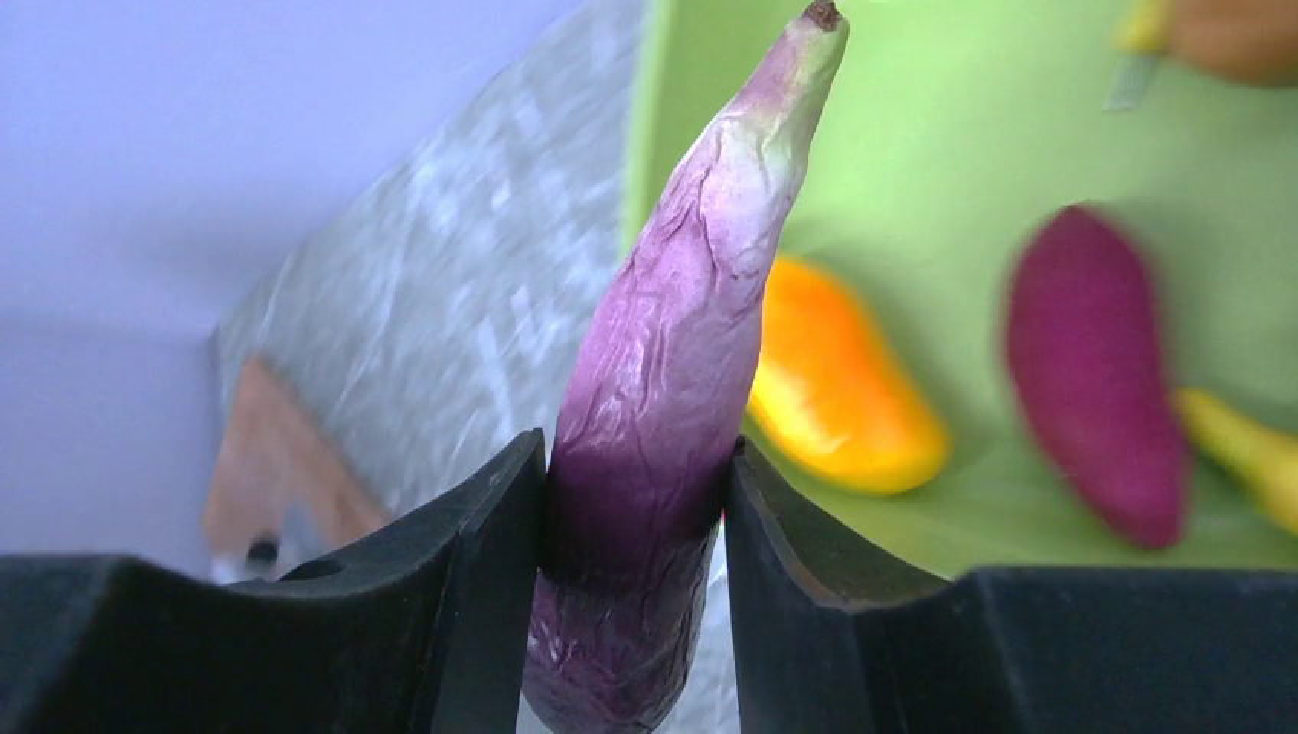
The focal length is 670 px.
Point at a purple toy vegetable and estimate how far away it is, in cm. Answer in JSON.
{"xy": [651, 413], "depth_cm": 12.0}
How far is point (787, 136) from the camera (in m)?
0.115
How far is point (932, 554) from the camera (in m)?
0.226
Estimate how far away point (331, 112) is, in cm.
47.7
